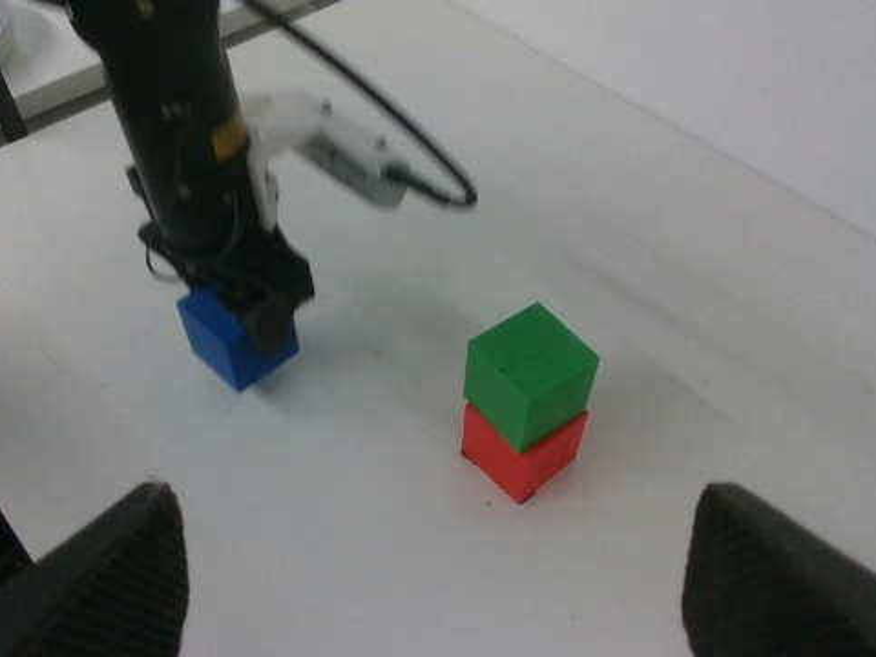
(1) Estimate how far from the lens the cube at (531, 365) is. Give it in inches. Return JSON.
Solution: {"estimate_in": 16.4}
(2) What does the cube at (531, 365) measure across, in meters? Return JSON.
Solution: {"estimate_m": 0.065}
